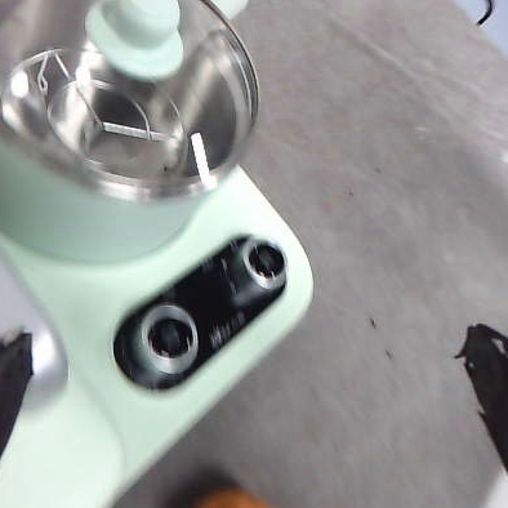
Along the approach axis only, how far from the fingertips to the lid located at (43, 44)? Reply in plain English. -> Along the tool axis, the lid sits beyond the tool tip by 23.2 centimeters.
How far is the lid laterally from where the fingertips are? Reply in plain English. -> The side offset from the fingertips to the lid works out to 11.5 centimeters left.
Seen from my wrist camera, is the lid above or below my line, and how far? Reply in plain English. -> To bring the jaws onto the lid vertically in the wrist view, the gripper should travel 4.1 centimeters up.
